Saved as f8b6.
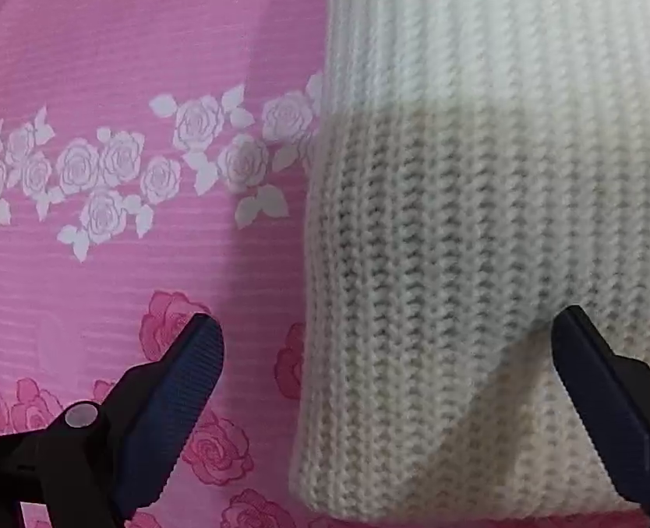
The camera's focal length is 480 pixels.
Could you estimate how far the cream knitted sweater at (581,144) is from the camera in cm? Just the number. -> 10.6
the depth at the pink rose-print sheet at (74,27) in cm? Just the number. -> 21.3
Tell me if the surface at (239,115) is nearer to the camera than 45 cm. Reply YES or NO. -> YES.
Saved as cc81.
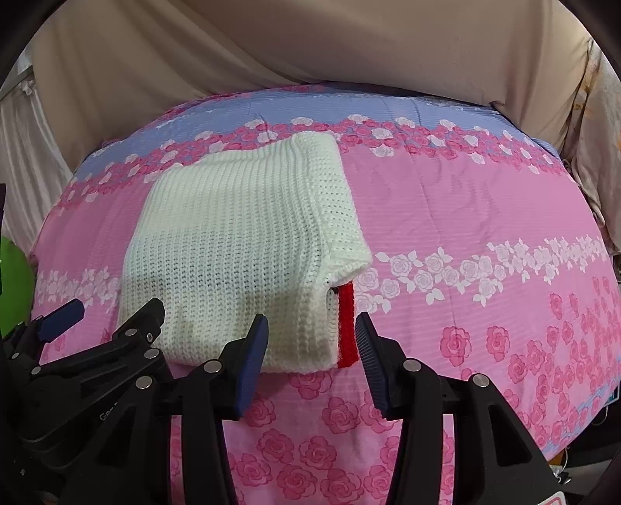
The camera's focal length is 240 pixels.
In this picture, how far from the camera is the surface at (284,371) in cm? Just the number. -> 15.4
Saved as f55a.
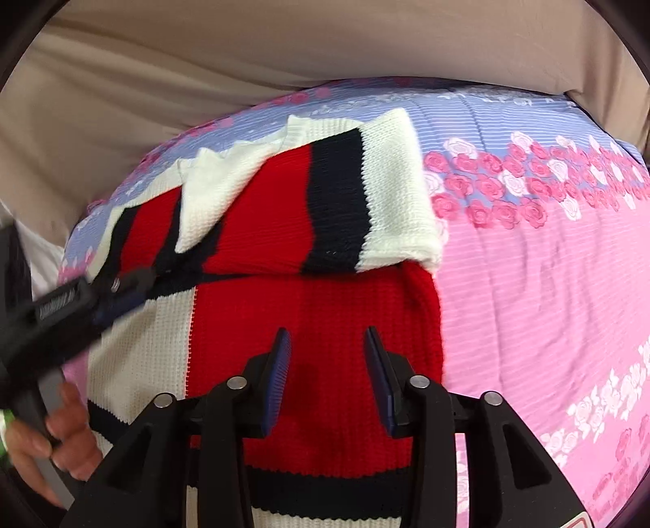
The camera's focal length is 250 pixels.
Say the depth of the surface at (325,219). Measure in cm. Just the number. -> 19.9
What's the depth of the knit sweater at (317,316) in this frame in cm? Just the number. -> 18.7
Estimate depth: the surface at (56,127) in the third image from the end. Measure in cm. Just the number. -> 20.6
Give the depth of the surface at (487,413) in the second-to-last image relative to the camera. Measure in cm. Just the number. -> 4.9
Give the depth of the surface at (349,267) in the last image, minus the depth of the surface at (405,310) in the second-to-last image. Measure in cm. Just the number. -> -3.4
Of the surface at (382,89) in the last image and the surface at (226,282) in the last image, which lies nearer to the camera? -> surface at (226,282) in the last image
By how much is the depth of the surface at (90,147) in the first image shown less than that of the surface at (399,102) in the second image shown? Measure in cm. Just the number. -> 20.8
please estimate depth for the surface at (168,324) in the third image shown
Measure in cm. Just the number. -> 21.8
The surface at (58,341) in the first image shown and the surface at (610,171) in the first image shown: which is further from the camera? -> surface at (58,341) in the first image shown
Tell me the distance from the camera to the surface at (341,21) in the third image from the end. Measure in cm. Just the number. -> 13.4
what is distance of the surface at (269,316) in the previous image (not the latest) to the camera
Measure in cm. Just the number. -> 16.1
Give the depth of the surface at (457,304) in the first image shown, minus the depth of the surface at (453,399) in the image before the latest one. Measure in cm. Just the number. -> 5.2
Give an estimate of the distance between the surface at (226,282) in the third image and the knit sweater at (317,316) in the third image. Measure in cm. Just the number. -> 9.3
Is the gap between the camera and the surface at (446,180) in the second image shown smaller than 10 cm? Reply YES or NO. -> NO.
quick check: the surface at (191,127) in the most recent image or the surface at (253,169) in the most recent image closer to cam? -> surface at (253,169) in the most recent image
